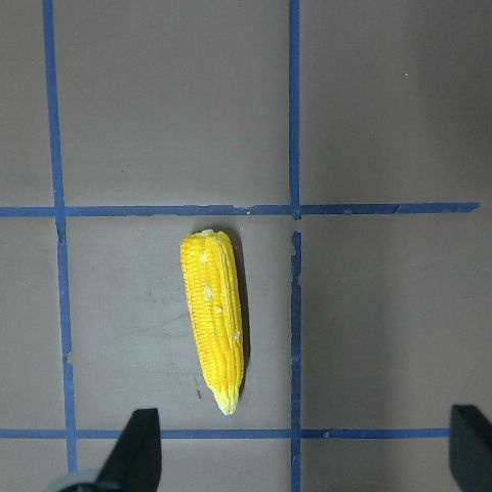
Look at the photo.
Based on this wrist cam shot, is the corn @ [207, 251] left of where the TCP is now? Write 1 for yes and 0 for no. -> 1
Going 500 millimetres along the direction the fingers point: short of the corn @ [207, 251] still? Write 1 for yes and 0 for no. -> 0
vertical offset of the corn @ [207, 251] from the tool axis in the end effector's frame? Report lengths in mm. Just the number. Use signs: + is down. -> -22
